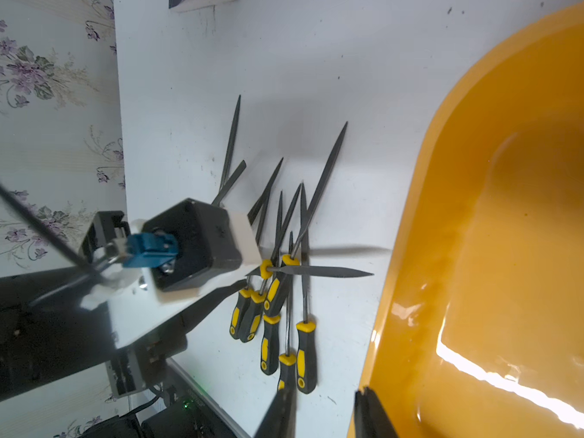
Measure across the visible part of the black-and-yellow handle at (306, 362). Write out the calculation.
True size ≈ 6.1 cm
Edge pixels: (306, 322), (306, 393)
Size in the image = 393 − 322 = 71 px
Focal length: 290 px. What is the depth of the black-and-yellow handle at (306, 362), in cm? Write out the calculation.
Depth = focal length × true size / size in the image = 290 × 6.1 / 71 = 24.9 cm
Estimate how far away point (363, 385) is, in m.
0.157
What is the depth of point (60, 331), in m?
0.147
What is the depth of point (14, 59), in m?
0.448
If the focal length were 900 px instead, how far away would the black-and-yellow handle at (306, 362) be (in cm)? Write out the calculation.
Depth = focal length × true size / size in the image = 900 × 6.1 / 71 = 77.3 cm
